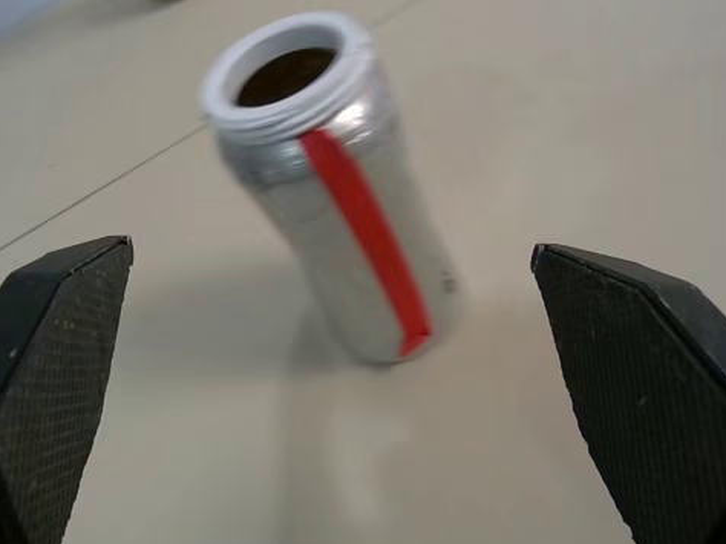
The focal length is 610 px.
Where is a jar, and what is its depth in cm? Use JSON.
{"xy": [331, 204], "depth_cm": 15.9}
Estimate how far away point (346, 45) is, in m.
0.16
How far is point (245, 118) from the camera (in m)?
0.15
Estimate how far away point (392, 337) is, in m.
0.19
